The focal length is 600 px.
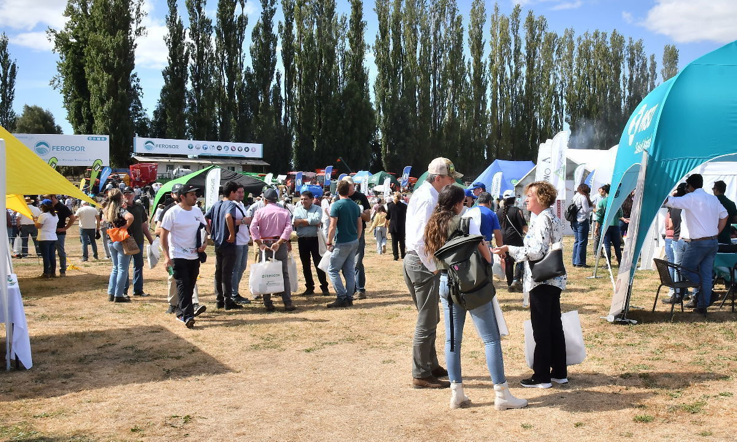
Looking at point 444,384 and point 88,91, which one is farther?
point 88,91

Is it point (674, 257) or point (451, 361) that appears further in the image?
point (674, 257)

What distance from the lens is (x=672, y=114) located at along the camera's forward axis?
22.6ft

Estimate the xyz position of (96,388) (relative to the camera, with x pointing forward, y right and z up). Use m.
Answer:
(5.09, -2.33, -1.43)

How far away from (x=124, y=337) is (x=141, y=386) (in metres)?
2.04

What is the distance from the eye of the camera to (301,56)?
4641 cm

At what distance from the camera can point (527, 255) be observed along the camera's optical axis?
15.4 feet

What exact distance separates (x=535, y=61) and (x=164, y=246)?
45.9m

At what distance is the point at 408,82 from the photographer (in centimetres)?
4616

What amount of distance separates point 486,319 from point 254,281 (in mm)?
4586

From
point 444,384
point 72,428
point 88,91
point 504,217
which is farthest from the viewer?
point 88,91

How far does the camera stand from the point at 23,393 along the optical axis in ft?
16.2

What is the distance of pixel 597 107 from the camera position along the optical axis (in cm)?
4984

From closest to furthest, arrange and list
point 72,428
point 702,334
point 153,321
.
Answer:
1. point 72,428
2. point 702,334
3. point 153,321

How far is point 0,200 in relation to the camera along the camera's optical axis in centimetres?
545

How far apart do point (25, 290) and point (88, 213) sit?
4.15m

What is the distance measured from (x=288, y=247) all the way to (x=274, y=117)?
41114 mm

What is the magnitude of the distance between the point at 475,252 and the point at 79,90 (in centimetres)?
4950

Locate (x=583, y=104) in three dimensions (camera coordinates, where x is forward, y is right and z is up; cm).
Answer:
(4972, 1793, 969)

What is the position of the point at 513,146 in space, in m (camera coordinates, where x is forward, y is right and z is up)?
(49.31, 11.98, 6.21)

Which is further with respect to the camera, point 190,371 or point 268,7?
point 268,7

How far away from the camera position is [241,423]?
4.21m

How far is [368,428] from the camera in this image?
4102mm
